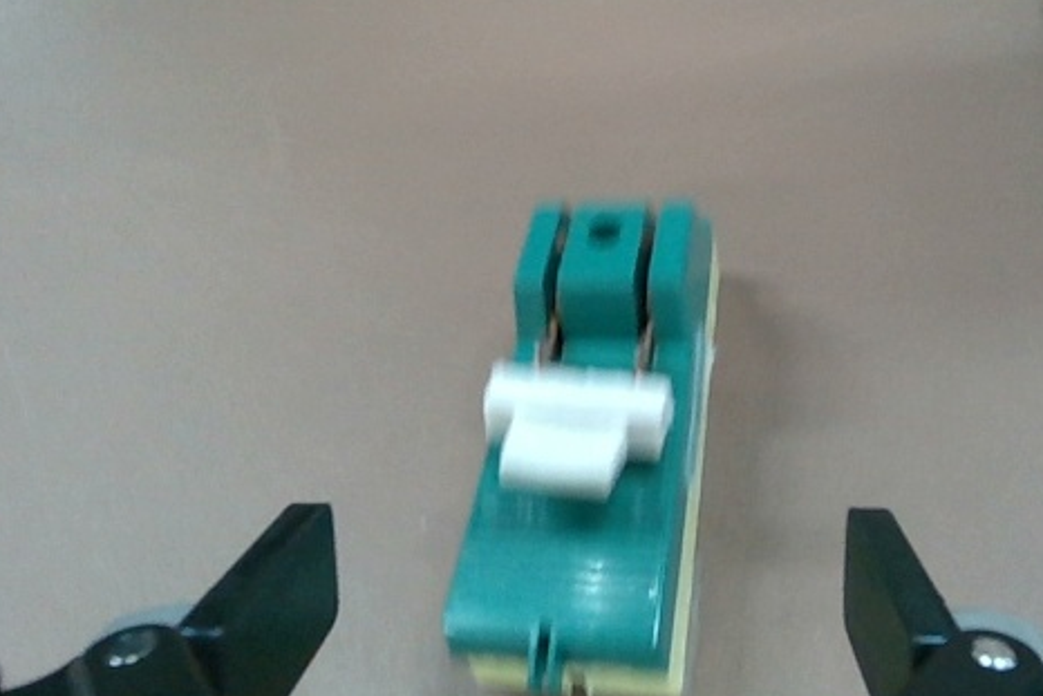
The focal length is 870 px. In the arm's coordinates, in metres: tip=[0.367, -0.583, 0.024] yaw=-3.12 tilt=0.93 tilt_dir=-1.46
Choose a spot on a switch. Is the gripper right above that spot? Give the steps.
Switch: pixel (583, 466)
Where the gripper would land: (592, 561)
Gap right in the picture ~ 0.000 m
Gap up in the picture ~ 0.013 m
Picture right, in the arm's axes = (cos(yaw), sin(yaw)) = (cos(-3.12), sin(-3.12)) = (-1.000, -0.022)
Picture up, in the arm's axes = (-sin(yaw), cos(yaw)) = (0.022, -1.000)
Move = gap right * picture right + gap up * picture up = 0.000 * (-1.000, -0.022) + 0.013 * (0.022, -1.000) = (0.000, -0.013) m
Target = tip + move = (0.367, -0.583) + (0.000, -0.013) = (0.367, -0.596) m
Distance to move = sqrt(0.000**2 + (-0.013)**2) = 0.013 m
Lined up (within 0.02 m)? 0.013 < 0.02, so yes
